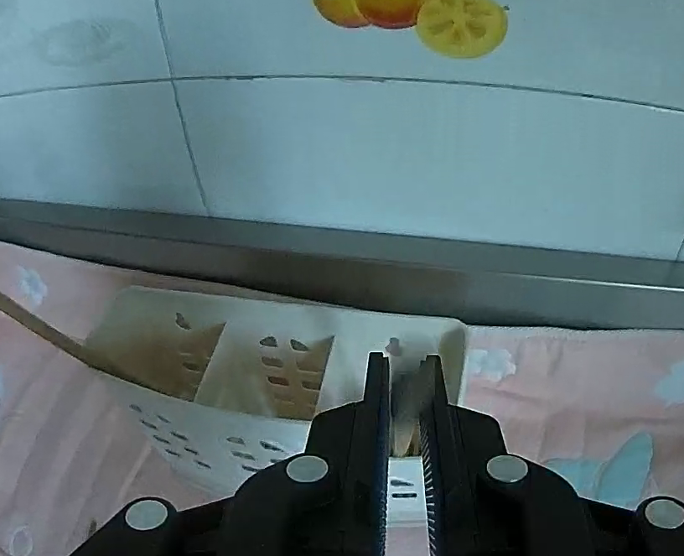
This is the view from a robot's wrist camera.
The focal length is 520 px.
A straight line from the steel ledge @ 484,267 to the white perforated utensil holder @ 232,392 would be 169 millimeters long.
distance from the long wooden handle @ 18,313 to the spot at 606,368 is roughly 353 millimeters
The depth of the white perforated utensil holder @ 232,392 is 260 millimeters.
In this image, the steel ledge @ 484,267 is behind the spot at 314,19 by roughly 66 millimeters.
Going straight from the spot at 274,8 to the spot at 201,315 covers 172 millimeters.
